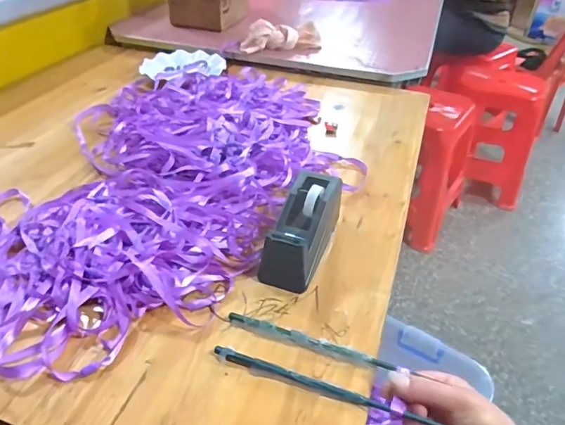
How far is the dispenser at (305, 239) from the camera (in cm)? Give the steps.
Edge pixels: (327, 174), (275, 287)
Real span ≈ 15.0 cm
Span in the image = √((327 − 275)² + (287 − 174)²) = 124 px
Focal length ≈ 440 px
Depth = focal length × real span / span in the image = 440 × 15.0 / 124 = 53.2 cm
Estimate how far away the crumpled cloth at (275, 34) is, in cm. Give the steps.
Edge pixels: (240, 43), (320, 38)
Real span ≈ 19.5 cm
Span in the image = √((320 − 240)² + (43 − 38)²) = 80 px
Depth = focal length × real span / span in the image = 440 × 19.5 / 80 = 107.2 cm
